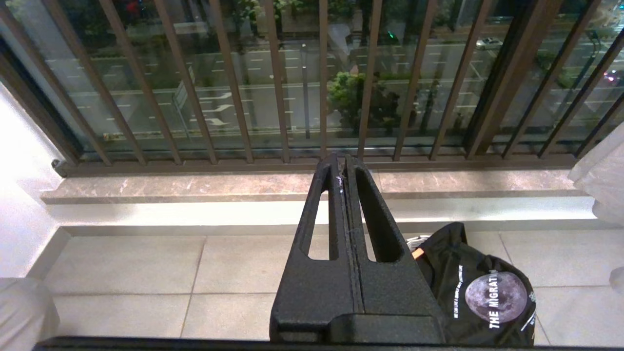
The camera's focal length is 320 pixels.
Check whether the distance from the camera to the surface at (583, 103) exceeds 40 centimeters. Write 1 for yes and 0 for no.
1

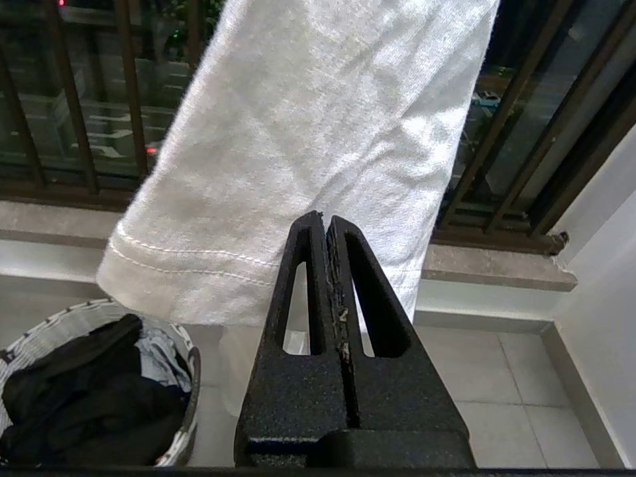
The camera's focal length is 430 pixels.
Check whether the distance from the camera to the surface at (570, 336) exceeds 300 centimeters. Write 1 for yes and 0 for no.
0

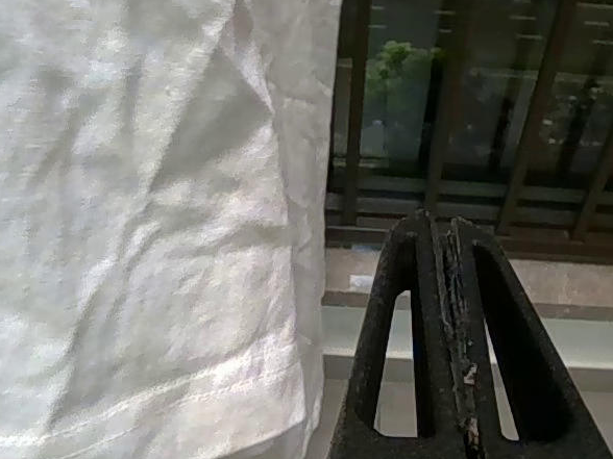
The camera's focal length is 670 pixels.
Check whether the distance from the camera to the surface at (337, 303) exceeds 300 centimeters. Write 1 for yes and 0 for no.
0

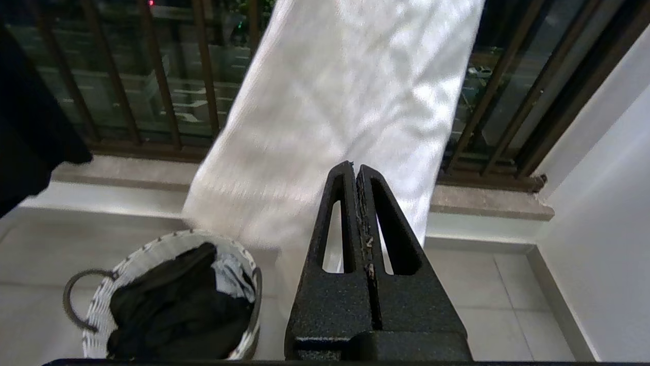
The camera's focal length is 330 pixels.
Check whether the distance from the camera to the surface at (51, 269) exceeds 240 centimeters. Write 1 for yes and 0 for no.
0

